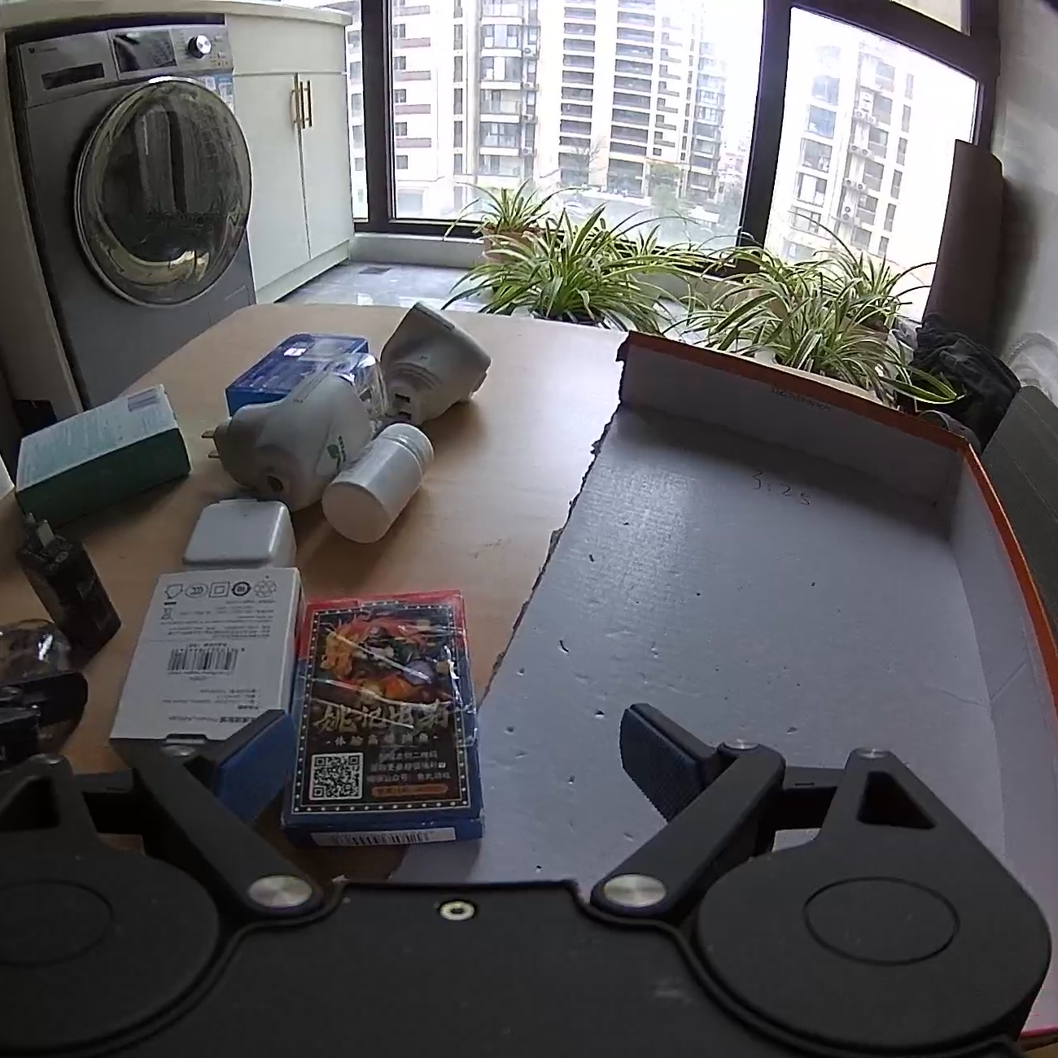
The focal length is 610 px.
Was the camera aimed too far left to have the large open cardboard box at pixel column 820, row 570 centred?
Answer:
yes
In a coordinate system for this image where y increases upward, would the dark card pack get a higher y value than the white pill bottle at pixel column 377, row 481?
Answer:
no
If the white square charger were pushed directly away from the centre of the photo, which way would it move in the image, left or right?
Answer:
left
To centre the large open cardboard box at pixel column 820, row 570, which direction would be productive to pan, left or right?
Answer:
right
